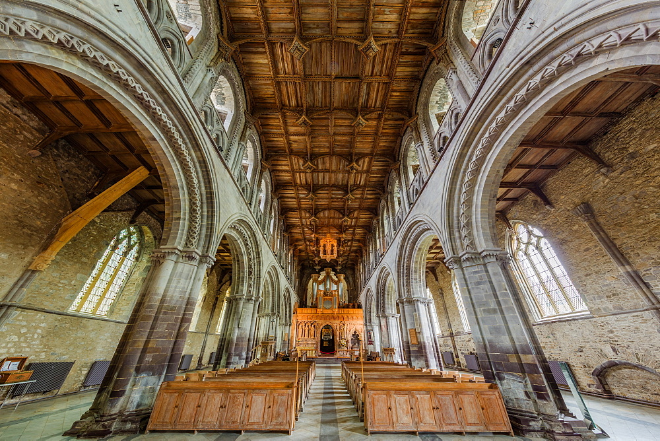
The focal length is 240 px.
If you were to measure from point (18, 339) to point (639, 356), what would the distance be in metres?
15.4

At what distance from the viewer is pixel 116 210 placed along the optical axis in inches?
334

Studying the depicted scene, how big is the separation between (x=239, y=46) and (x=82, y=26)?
620 cm

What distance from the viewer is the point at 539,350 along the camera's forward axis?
4414mm

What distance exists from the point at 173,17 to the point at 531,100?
315 inches

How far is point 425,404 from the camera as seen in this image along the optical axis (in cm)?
374

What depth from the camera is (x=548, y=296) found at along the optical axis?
8.55 metres

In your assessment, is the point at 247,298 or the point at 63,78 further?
the point at 247,298

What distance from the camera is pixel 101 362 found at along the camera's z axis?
8.22 m

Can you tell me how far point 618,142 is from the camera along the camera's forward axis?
610 centimetres

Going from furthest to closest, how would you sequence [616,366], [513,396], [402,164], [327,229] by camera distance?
[327,229] > [402,164] > [616,366] > [513,396]

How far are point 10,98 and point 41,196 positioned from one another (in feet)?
7.52

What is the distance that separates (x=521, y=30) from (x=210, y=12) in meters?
8.02

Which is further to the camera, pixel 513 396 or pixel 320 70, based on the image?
pixel 320 70

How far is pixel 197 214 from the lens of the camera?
596 cm

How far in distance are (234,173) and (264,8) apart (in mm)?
5285

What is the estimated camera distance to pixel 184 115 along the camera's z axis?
5430mm

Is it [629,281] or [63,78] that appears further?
[629,281]

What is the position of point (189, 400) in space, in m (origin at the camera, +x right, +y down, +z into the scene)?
(-2.23, 2.85, 3.80)

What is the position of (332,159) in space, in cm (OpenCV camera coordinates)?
(16, -332, 1305)

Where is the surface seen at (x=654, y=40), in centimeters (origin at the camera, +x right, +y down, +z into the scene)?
(353, -196, 261)

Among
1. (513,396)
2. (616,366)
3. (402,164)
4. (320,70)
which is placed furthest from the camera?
(402,164)

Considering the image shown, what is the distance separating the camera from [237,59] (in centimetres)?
869
